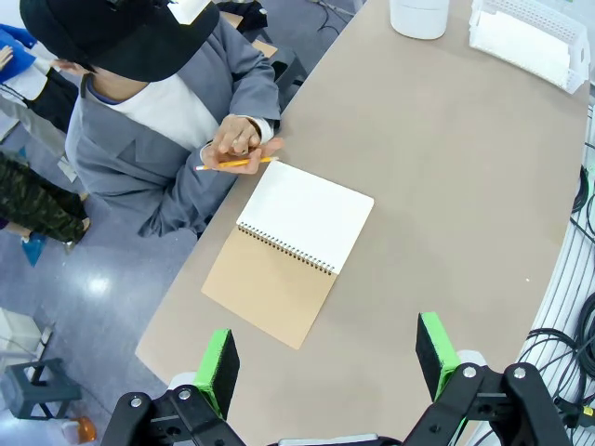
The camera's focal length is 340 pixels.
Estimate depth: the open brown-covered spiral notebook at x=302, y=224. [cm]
The camera is 58 cm from the open brown-covered spiral notebook at x=302, y=224.
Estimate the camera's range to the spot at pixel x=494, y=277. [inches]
About 19 in from the camera.
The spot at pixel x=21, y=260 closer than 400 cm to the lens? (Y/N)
Y
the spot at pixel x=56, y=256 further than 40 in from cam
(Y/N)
Y
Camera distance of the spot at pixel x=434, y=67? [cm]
I'd estimate 61 cm.
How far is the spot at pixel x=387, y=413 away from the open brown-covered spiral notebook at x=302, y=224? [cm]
Around 35 cm.
